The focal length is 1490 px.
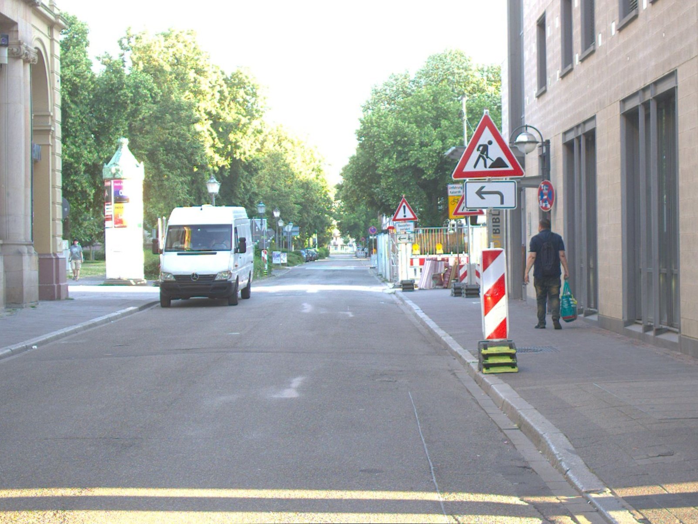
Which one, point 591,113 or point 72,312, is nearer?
point 591,113

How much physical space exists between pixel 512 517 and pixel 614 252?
15.4 m

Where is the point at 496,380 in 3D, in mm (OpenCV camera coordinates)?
(1614, 1286, 16347)

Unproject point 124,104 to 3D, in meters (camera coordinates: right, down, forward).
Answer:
(-11.27, -7.84, 74.87)

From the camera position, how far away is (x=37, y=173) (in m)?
33.5

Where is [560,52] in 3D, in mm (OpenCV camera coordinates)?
(4207, -4133, 29684)

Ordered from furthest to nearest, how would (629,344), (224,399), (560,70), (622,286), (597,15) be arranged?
(560,70), (597,15), (622,286), (629,344), (224,399)

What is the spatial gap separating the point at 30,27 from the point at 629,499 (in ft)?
86.5

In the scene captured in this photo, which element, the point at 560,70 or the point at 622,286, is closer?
the point at 622,286

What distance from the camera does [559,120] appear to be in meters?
30.2

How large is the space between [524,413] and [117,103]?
63593mm

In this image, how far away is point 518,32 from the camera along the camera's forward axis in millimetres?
38031

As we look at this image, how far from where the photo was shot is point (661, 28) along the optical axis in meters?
19.7

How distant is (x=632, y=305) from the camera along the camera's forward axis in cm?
2207

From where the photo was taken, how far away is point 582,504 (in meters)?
9.07

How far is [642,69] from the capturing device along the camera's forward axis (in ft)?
69.1

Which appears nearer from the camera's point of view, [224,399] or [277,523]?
[277,523]

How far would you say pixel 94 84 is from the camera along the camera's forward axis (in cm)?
7316

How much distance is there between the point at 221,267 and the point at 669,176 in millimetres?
18260

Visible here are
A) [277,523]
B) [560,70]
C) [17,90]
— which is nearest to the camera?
[277,523]

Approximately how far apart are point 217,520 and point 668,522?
2.49 metres

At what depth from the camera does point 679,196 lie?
19670mm

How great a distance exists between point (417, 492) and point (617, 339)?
12406 mm
